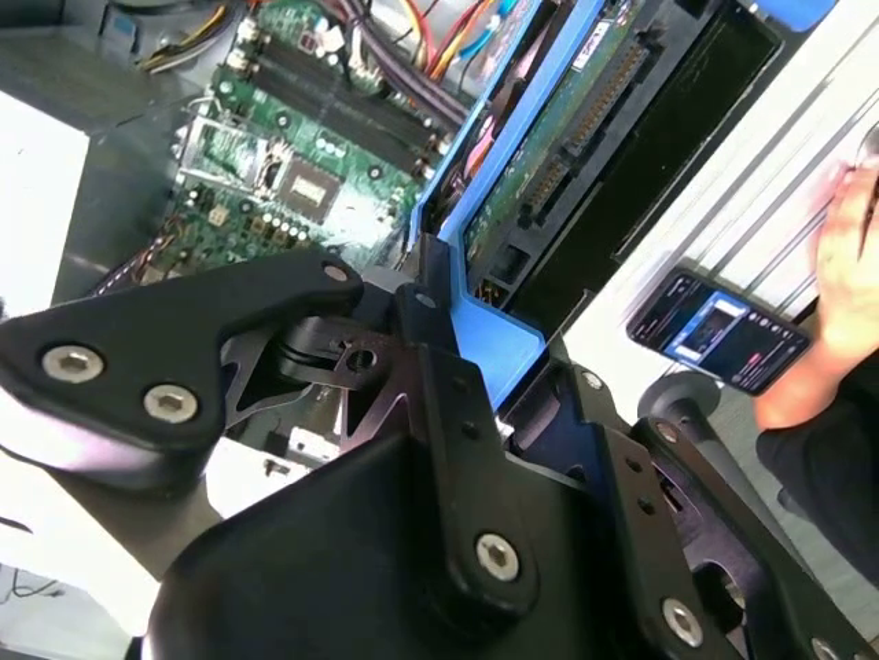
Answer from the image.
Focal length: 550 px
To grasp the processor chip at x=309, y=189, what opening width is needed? approximately 3.8 cm
